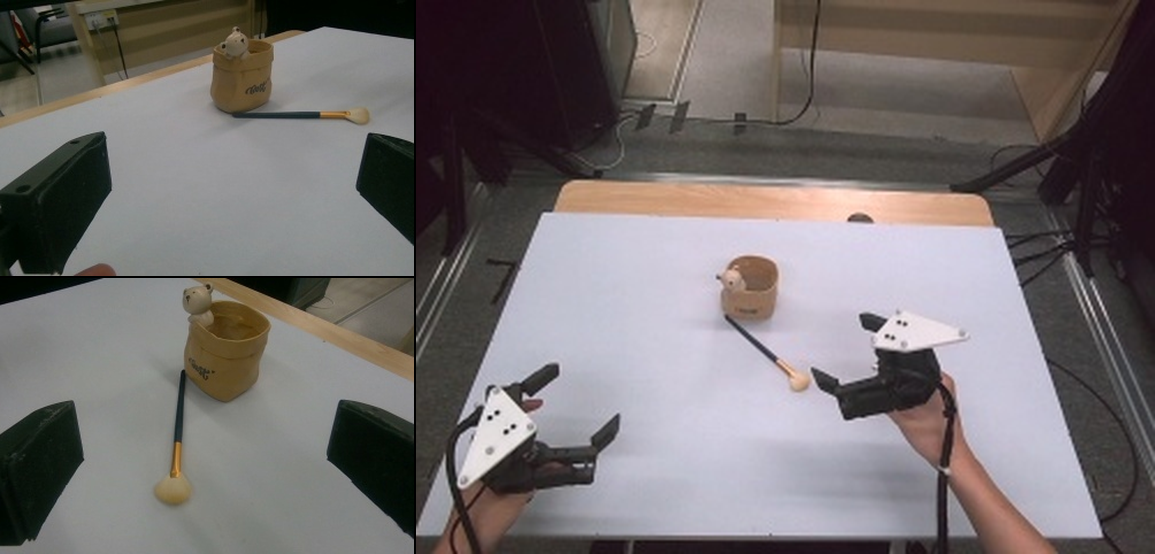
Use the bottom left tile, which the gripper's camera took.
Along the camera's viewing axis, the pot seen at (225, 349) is 8.7 inches out.
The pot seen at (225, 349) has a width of 2.9 inches.
